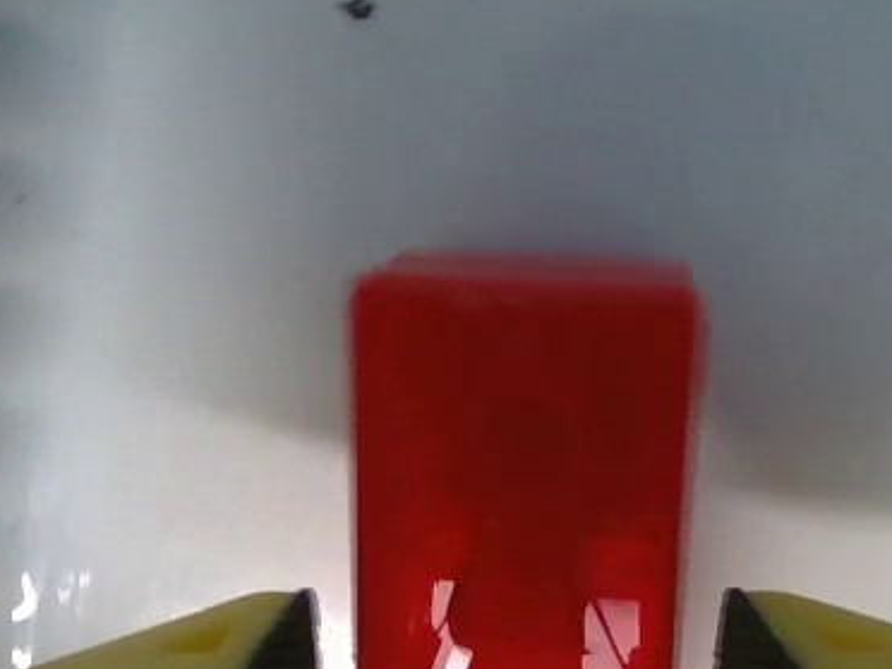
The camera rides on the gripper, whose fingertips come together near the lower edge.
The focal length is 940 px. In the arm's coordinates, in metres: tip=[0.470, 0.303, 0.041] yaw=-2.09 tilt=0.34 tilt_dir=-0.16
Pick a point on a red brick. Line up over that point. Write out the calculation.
Red brick: at (521, 521)
Where the gripper would land: (518, 638)
Error right in the picture ≈ 0.001 m
Error up in the picture ≈ 0.014 m
Picture right, in the arm's axes = (cos(yaw), sin(yaw)) = (cos(-2.09), sin(-2.09)) = (-0.496, -0.868)
Picture up, in the arm's axes = (-sin(yaw), cos(yaw)) = (0.868, -0.496)
Move = error right × picture right + error up × picture up = 0.001 × (-0.496, -0.868) + 0.014 × (0.868, -0.496) = (0.012, -0.008) m
Target = tip + move = (0.470, 0.303) + (0.012, -0.008) = (0.482, 0.295) m
Length of the move = √(0.012² + (-0.008)²) = 0.014 m
Lined up already (within 0.02 m)? 0.014 < 0.02, so yes
